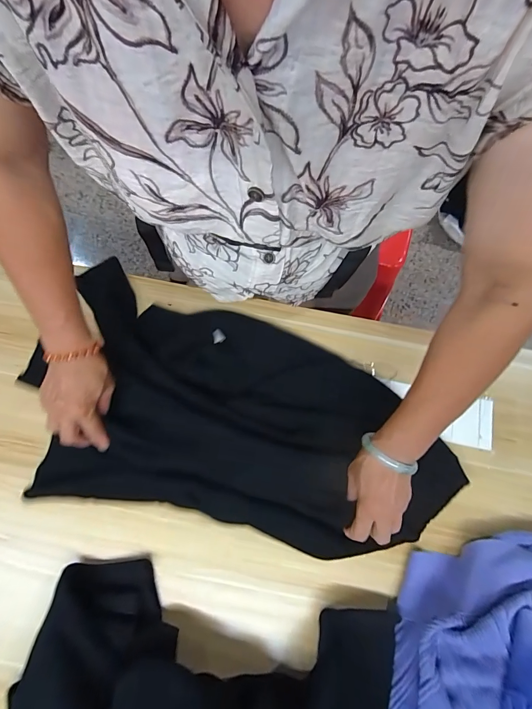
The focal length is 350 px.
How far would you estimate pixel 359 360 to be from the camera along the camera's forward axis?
54.7cm

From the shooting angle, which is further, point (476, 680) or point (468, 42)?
point (476, 680)

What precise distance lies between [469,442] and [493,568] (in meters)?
0.16

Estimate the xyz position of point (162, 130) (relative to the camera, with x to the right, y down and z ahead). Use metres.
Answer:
(-0.066, -0.142, 0.219)

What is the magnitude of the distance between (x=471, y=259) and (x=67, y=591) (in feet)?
1.89

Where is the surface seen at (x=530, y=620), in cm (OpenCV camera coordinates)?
(30.6, 30.7, 40.3)

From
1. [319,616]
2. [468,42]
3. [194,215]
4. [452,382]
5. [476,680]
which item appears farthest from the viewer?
[319,616]

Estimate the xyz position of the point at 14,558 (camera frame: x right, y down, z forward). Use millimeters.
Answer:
(-339, 275, 465)

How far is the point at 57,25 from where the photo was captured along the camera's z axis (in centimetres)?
17.8

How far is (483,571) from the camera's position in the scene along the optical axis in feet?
1.45

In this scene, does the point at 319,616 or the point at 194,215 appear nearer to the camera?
the point at 194,215

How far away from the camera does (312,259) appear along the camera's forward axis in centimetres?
38.9

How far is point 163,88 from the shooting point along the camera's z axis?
195 millimetres

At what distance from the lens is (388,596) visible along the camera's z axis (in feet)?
1.51

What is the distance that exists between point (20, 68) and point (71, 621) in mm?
530

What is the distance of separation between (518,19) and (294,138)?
4.19 inches

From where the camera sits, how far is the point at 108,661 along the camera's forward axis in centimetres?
38.8

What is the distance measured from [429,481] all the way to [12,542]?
57.9cm

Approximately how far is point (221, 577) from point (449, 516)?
33.4 cm

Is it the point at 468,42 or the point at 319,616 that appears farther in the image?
the point at 319,616

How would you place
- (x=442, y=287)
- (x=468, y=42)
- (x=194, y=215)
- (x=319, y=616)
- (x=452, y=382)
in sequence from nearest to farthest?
(x=468, y=42) → (x=194, y=215) → (x=452, y=382) → (x=319, y=616) → (x=442, y=287)

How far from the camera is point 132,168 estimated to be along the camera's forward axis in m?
0.25

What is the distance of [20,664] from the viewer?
1.366 feet
